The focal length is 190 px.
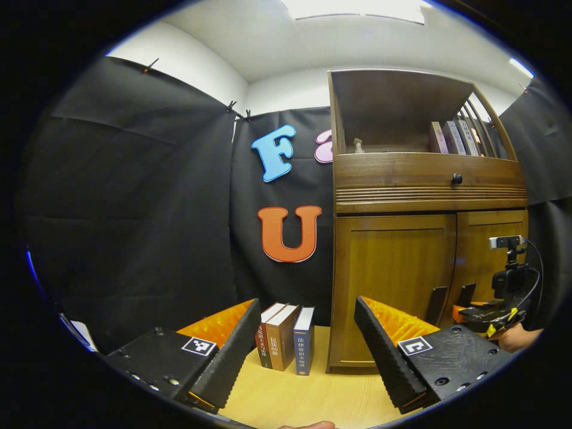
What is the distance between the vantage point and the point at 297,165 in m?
0.883

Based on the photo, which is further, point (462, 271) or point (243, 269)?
point (243, 269)

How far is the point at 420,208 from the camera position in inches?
12.07

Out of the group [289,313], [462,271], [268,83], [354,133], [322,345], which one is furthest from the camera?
[268,83]

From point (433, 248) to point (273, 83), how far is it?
2.127 meters

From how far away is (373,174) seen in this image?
0.351m

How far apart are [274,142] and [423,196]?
2.658 feet

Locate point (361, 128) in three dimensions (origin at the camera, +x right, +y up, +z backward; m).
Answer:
(0.323, 0.443, -0.725)

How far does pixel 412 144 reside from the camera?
657 millimetres

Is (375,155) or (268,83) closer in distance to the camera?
(375,155)

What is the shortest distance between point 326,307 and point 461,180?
2.698 feet

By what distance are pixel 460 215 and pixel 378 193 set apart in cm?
19.8

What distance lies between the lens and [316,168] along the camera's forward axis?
855mm

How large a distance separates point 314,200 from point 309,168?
6.94 inches

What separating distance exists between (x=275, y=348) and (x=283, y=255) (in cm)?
51.3

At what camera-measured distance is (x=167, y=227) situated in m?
0.593

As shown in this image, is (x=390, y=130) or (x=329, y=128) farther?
(x=329, y=128)

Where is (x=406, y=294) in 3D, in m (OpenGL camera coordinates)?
(0.248, -0.196, -0.312)

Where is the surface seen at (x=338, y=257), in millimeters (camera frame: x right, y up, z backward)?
(103, -99, -363)

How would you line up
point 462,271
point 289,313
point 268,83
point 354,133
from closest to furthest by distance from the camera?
point 462,271
point 289,313
point 354,133
point 268,83

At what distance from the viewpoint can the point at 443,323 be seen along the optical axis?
0.888 feet

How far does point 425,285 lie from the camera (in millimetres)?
298

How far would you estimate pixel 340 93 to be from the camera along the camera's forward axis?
1.802 feet
